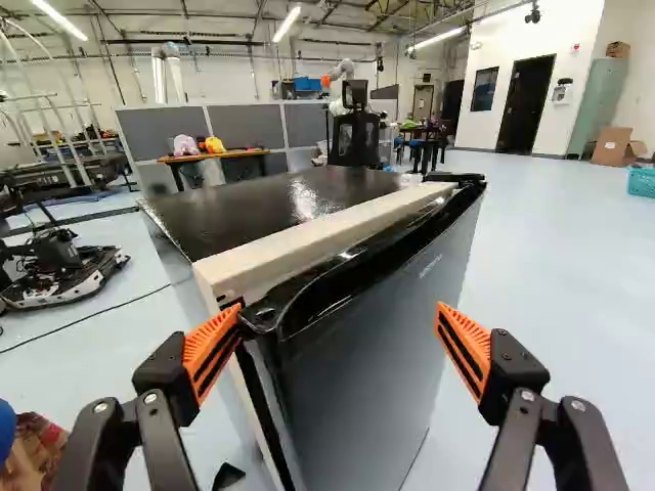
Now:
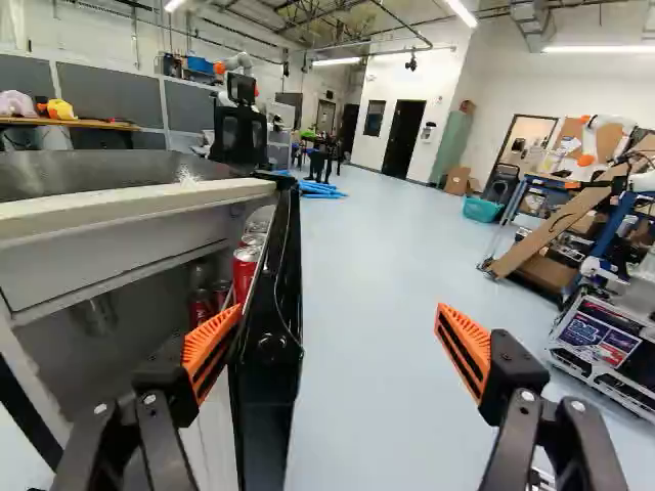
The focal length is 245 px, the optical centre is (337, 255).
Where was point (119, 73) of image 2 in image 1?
[249, 106]
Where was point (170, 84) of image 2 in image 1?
[288, 106]
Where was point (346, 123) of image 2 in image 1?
[448, 103]
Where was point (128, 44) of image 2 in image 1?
[248, 80]
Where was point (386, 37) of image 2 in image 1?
out of view
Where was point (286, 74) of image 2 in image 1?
[380, 69]
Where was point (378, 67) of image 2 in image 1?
[485, 31]
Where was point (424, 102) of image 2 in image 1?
[553, 56]
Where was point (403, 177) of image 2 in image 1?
[528, 153]
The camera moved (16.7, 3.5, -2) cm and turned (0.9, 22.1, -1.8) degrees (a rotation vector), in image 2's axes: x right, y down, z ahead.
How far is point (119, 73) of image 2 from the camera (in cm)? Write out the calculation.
Match in image 1: (249, 106)
Lens distortion: too large to triangulate
Depth by eye ≈ 217.1 cm
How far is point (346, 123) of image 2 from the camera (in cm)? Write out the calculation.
Match in image 1: (448, 103)
Lens distortion: small
With the camera's turn undone = (448, 103) rotated by (-0.9, -22.1, 1.8) degrees = (350, 124)
Disparity in x = 350 − 346 = 4 px, too small to triangulate
Depth by eye ≈ 780.7 cm
